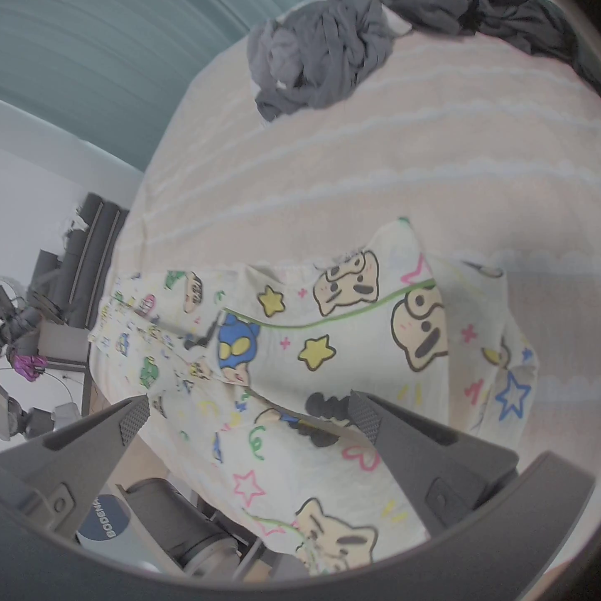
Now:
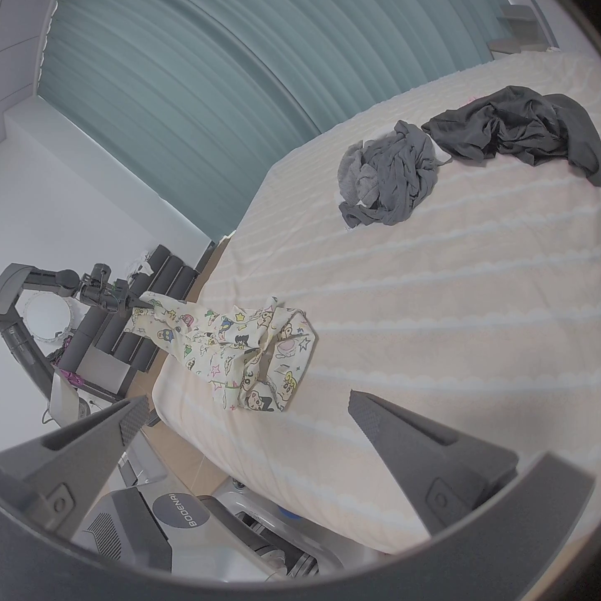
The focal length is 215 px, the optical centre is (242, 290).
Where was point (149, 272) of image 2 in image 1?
[84, 227]
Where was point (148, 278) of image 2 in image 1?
[84, 233]
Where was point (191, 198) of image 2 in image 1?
[114, 133]
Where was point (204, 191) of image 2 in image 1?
[127, 122]
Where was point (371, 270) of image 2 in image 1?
[292, 176]
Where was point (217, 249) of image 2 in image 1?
hidden
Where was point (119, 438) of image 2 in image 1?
on the gripper
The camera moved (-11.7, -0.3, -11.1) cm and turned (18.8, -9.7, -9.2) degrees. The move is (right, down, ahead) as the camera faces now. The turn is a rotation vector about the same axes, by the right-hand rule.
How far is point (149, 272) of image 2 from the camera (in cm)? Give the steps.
In image 1: (84, 227)
Lens distortion: too large to triangulate
Depth by eye: about 203.0 cm
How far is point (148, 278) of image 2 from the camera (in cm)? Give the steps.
In image 1: (84, 233)
Lens distortion: too large to triangulate
Depth by eye: about 203.6 cm
